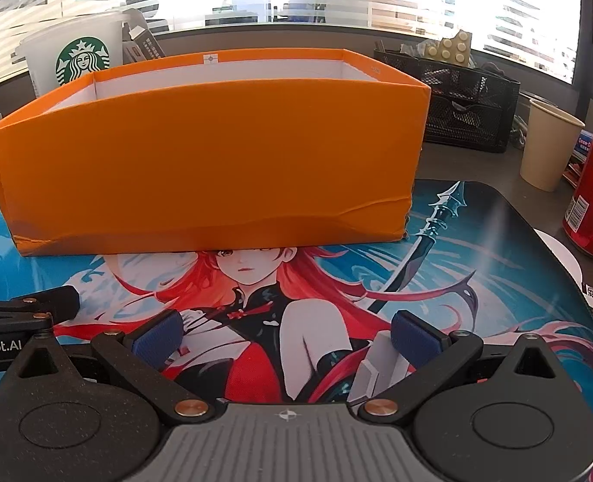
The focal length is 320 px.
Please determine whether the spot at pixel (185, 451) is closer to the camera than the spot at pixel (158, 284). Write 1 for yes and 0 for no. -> 1
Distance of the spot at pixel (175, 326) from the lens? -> 4.7 in
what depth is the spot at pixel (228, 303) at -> 6.6 in
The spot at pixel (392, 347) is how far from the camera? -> 5.8 in
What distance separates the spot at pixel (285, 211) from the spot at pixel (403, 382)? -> 5.0 in
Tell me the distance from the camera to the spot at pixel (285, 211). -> 7.0 in
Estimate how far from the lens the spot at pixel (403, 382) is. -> 2.6 in
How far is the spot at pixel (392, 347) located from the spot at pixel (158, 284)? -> 5.2 in
